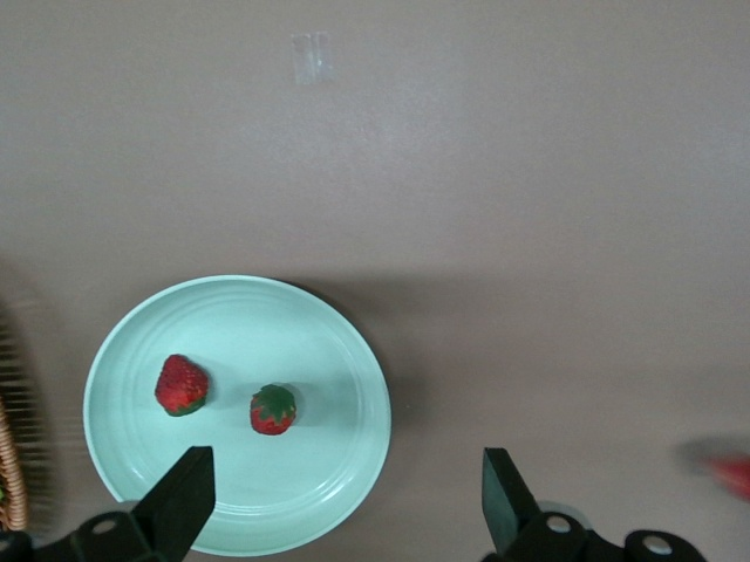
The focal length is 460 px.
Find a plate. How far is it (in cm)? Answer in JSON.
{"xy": [340, 351], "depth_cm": 31.2}
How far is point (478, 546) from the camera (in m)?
0.349
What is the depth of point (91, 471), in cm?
32.5
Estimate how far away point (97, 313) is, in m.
0.307
